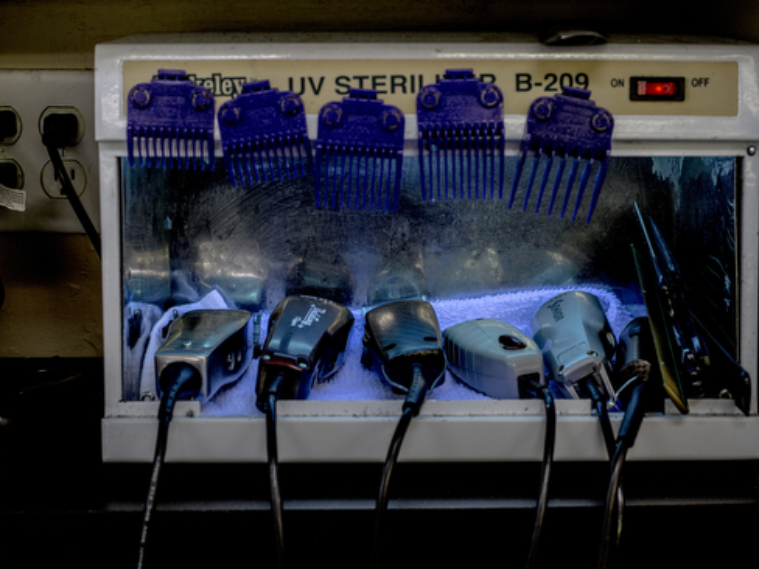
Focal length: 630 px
Query: Hey, how wide's the purple clipper guard comb at (568, 145)?
Result: 5.3 cm
Query: how long the purple clipper guard comb at (568, 145) in real life
Result: 8.0 cm
Query: Is the silver hair clipper at (207, 349) more than 2.2 cm in width? Yes or no?
Result: yes
